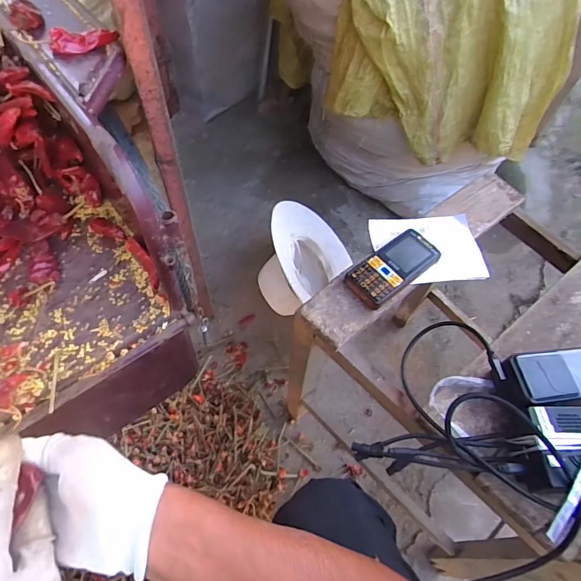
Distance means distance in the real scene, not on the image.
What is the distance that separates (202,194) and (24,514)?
39.93 inches

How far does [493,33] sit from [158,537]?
88.6cm

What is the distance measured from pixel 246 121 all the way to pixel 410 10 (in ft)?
2.372

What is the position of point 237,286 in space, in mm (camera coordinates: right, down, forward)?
(-135, -9, 1031)

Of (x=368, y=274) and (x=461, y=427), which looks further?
(x=368, y=274)

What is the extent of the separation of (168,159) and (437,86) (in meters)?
0.544

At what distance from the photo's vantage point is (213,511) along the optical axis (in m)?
0.294

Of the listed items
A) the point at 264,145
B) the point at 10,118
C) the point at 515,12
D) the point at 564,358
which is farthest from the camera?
the point at 264,145

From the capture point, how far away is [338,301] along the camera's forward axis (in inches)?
19.49

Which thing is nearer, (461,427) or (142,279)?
(461,427)

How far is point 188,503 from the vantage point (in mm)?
290

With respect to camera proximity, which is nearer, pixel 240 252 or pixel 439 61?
pixel 439 61

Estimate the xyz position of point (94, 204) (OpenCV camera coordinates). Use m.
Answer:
(-0.291, -0.128, 0.596)

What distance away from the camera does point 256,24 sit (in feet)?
4.124

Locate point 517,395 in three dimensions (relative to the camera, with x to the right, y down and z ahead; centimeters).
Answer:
(22.6, 10.4, 40.2)

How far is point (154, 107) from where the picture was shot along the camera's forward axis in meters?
0.492

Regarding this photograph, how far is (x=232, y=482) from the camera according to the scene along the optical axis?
716 mm

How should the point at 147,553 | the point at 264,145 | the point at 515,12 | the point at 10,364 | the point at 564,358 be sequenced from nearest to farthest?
the point at 147,553
the point at 564,358
the point at 10,364
the point at 515,12
the point at 264,145

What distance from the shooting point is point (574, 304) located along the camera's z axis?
1.601 feet

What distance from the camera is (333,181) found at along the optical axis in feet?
3.986

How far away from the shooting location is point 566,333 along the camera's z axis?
0.475 m

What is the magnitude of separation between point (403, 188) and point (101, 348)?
86.6 centimetres

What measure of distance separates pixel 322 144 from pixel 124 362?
2.912 ft
